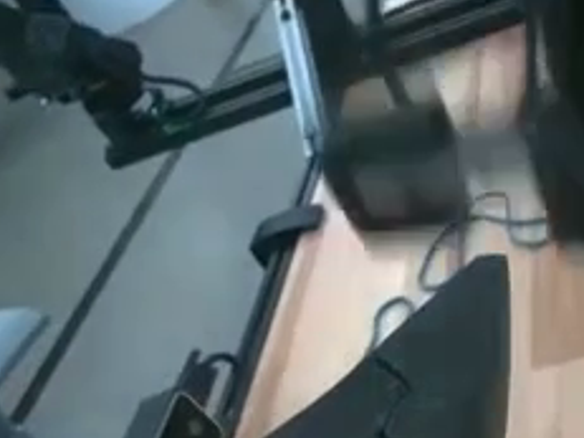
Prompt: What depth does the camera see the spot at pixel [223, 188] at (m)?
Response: ~2.70 meters

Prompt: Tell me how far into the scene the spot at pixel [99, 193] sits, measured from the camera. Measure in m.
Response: ~3.18 meters

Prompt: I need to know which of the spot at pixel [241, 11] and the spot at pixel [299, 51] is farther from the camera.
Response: the spot at pixel [241, 11]

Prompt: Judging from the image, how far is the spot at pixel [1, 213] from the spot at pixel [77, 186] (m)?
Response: ~0.37 meters

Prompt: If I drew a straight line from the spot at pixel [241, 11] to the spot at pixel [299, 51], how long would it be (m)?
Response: ~3.07 meters

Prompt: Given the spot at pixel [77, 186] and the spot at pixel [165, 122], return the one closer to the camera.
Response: the spot at pixel [165, 122]

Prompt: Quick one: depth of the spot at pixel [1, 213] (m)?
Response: ~3.51 meters

